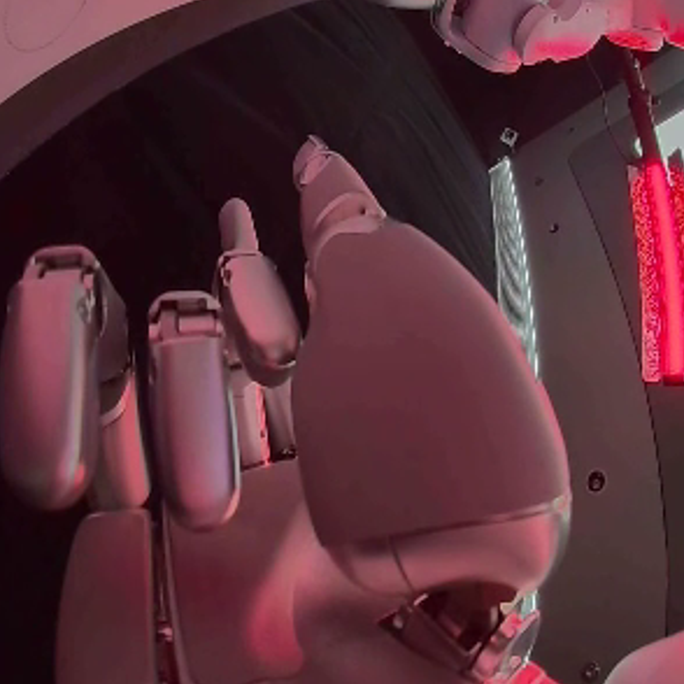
Question: The surface at (594,129) is further than the surface at (117,33) by how much?
Answer: 151 centimetres.

Question: How far is the surface at (552,236) from where the picture was taken?
Answer: 171 centimetres.

Question: What's the range from the camera to the surface at (554,285)?
Answer: 159 centimetres.

Question: I'm wondering how far the surface at (552,236) is from the surface at (117,33).
Answer: 221 centimetres.

Question: As seen in the photo, which lies farther from the camera: the surface at (245,105) or the surface at (575,94)?
Answer: The surface at (575,94).

